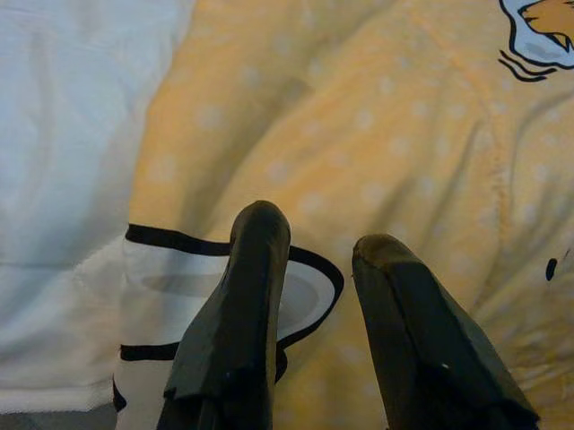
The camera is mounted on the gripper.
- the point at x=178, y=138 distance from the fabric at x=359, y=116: 8.3 centimetres
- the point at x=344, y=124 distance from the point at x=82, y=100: 13.4 centimetres
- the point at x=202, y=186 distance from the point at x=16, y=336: 11.8 centimetres
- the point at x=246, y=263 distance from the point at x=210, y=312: 1.2 centimetres
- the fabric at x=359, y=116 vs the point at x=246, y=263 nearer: the point at x=246, y=263
